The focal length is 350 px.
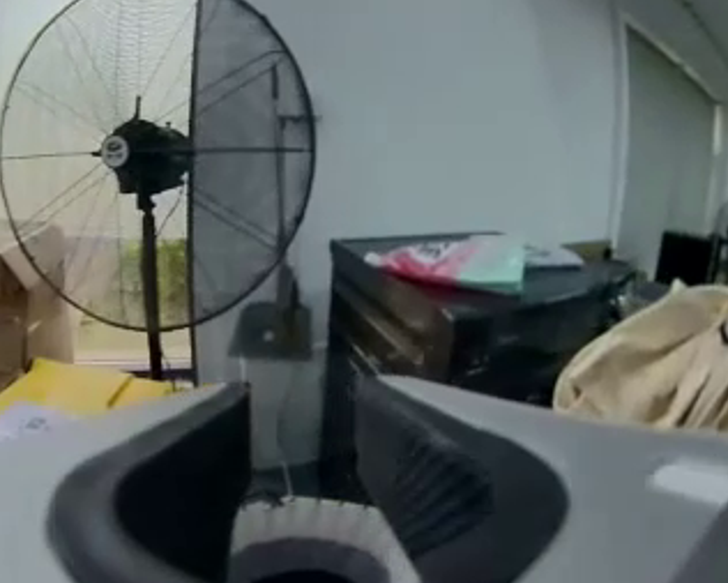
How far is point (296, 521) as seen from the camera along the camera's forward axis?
688 mm

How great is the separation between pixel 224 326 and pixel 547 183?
158.4 centimetres

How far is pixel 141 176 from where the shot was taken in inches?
24.49

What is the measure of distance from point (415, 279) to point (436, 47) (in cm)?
101.6

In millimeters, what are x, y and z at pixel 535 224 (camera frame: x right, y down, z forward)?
(847, -296, 1654)

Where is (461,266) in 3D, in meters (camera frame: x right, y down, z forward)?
(0.168, -0.040, 0.605)

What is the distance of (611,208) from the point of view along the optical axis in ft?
6.505

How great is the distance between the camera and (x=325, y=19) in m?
0.903

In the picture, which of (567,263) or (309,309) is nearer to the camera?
(567,263)

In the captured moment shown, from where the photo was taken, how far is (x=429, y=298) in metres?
0.564

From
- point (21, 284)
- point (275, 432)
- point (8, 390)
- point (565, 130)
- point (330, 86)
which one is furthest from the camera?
point (565, 130)

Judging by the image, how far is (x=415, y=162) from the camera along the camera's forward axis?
1238 mm

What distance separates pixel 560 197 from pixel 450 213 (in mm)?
755

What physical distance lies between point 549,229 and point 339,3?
1.448m

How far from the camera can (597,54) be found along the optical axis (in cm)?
155.0

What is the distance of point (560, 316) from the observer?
2.021 feet

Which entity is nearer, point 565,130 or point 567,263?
point 567,263

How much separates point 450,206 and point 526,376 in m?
0.899

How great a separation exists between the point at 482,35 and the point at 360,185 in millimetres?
842

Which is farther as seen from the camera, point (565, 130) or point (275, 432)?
point (565, 130)

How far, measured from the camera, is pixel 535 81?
4.541 ft

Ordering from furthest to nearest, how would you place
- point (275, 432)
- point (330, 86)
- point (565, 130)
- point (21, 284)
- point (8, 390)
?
1. point (565, 130)
2. point (275, 432)
3. point (330, 86)
4. point (21, 284)
5. point (8, 390)

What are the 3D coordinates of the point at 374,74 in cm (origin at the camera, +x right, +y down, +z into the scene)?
(6.1, -73.2, 104.8)
